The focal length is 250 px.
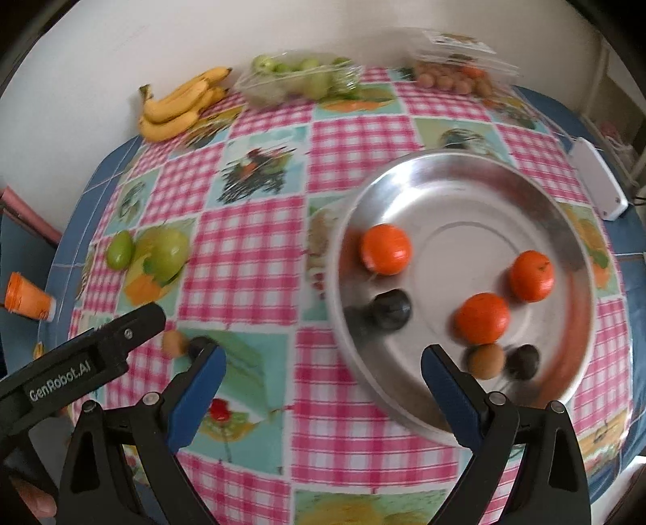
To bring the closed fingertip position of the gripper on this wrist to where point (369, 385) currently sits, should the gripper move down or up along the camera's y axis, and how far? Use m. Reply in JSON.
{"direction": "down", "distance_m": 0.025}

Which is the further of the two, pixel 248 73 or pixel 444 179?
pixel 248 73

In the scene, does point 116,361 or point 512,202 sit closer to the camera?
point 116,361

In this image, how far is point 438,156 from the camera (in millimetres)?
182

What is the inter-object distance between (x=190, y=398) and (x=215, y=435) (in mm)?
132

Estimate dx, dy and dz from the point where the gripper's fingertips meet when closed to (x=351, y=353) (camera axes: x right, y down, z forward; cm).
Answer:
(1.6, 0.8, 1.0)

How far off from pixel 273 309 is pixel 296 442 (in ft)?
0.348

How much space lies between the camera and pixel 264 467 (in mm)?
146

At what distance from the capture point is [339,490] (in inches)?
5.15

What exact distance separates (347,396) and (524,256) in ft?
0.554

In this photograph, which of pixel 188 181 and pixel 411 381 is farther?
pixel 188 181

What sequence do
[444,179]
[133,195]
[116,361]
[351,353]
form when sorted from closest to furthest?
1. [116,361]
2. [351,353]
3. [444,179]
4. [133,195]

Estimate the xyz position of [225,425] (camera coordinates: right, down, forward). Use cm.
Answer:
(-7.8, 11.9, 16.4)

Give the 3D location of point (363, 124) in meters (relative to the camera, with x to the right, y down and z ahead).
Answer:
(0.050, -0.185, 0.256)

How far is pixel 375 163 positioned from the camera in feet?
0.756

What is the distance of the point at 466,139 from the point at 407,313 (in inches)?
9.09

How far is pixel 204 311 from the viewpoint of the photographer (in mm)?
206

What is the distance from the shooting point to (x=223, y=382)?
0.179 m

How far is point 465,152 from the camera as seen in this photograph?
17.8 cm

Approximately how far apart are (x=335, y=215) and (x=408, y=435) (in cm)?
18.8

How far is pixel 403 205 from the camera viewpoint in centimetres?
20.0

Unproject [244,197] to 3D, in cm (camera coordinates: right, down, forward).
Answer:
(-8.3, -8.6, 24.7)

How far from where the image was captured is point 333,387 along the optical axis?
0.539ft

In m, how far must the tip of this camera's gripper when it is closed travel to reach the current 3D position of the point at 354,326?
0.034

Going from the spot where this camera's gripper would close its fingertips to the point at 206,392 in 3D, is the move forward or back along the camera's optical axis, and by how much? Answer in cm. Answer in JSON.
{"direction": "back", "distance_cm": 4.5}

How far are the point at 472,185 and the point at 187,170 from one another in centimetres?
35.6

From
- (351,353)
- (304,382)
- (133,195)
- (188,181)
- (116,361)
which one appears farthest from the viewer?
(133,195)
